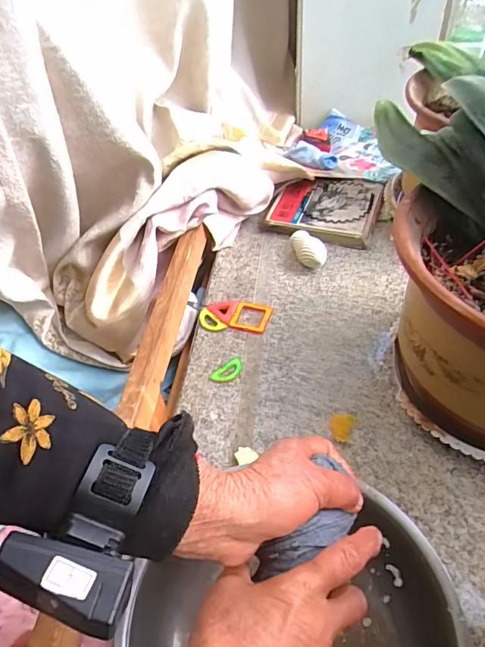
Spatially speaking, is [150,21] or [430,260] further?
[150,21]

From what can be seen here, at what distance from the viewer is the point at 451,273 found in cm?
48.4

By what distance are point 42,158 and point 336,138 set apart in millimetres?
757

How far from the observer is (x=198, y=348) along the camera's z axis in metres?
0.68

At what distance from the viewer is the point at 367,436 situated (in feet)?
1.86

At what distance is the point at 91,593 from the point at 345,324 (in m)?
0.54

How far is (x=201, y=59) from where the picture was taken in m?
0.87

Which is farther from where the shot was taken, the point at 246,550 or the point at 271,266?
the point at 271,266

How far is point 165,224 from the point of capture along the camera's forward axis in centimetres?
69.9

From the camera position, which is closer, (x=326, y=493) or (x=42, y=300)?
(x=326, y=493)

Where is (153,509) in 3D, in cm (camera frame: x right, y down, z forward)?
(-5.1, 10.6, 26.1)

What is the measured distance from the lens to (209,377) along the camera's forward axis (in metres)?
0.64

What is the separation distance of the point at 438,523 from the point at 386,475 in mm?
70

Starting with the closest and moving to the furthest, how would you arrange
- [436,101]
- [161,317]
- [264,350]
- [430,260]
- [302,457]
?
[302,457] → [430,260] → [161,317] → [264,350] → [436,101]

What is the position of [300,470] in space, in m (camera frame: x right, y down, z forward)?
(0.040, 0.100, 0.313)

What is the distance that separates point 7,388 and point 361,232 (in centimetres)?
68.6

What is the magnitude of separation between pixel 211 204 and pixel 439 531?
525 millimetres

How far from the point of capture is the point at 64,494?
250 mm

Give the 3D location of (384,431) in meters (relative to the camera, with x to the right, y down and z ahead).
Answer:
(0.177, 0.134, 0.572)

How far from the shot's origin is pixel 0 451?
24.0cm

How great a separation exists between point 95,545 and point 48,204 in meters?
0.48

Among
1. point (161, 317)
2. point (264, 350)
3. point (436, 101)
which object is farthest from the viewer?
point (436, 101)

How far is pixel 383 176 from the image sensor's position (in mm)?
930
